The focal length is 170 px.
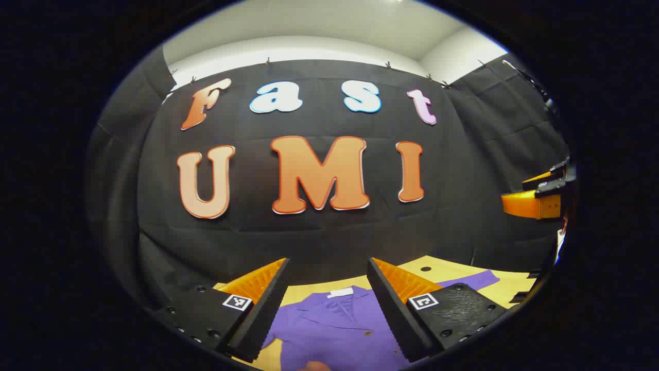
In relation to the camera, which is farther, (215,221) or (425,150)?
(425,150)

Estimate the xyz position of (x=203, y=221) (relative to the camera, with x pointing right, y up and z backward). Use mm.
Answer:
(-554, -166, -561)

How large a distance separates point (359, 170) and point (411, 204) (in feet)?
1.137

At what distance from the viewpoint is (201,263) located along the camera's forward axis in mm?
544

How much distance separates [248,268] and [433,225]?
3.236 feet

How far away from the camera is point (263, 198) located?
61.2 cm

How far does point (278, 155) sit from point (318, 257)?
513 millimetres

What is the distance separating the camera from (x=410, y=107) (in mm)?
785

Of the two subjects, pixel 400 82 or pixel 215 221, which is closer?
pixel 215 221

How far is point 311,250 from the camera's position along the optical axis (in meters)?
0.643

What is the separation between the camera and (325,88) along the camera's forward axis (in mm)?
693

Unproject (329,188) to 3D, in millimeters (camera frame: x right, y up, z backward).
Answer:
(3, 2, -641)

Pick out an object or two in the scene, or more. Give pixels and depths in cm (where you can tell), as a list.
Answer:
- white ceiling [329, 20]
- purple garment [334, 330]
- pale wooden table [453, 270]: 49.6 cm

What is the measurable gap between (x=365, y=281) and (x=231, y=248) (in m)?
0.620

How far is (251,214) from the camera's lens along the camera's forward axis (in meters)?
0.602

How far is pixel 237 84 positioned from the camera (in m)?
0.638

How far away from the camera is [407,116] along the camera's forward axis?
2.528ft
